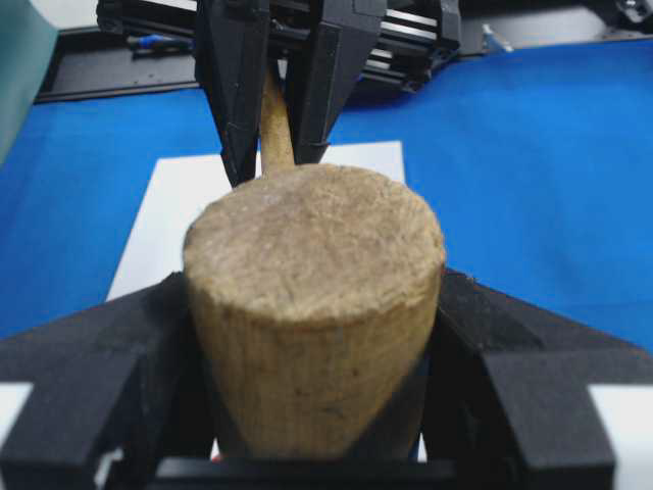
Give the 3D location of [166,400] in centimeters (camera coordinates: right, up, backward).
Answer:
(-2.7, -2.8, -11.6)

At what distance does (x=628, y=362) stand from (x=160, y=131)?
588mm

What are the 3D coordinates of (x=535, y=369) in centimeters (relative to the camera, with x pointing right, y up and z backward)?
(3.5, -2.0, -10.4)

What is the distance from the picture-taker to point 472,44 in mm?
688

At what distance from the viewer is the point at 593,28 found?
0.693 metres

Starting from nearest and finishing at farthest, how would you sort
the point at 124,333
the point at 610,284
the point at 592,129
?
1. the point at 124,333
2. the point at 610,284
3. the point at 592,129

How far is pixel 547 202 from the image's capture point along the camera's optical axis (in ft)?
1.615

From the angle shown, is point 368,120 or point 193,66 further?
point 193,66

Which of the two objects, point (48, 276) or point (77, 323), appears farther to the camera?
point (48, 276)

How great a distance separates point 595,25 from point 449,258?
15.79 inches

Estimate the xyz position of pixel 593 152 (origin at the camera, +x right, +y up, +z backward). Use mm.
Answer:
(227, 73, -531)

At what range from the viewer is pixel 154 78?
0.731 m

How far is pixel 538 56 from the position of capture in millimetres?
644

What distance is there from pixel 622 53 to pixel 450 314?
60.8cm

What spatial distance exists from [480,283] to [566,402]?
0.045m

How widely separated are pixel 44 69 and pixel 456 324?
0.747 meters

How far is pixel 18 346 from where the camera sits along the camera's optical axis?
95mm

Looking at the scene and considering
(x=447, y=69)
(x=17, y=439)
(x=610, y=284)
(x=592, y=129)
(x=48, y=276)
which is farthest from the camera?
(x=447, y=69)

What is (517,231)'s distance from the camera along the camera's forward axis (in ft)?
1.555

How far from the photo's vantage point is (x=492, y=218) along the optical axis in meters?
0.487

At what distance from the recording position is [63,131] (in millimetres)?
654

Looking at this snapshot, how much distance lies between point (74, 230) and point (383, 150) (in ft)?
0.877

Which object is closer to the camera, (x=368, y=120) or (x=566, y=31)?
(x=368, y=120)
